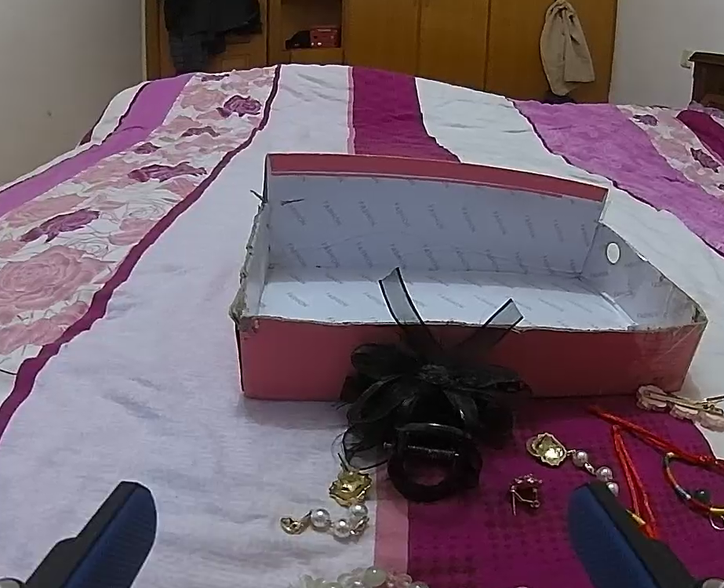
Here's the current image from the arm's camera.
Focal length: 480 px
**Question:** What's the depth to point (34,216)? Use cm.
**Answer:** Estimated at 47.1 cm.

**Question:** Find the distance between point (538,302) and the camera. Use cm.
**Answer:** Estimated at 33.5 cm.

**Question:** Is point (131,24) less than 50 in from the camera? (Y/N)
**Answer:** N

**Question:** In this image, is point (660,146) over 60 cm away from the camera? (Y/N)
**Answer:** Y

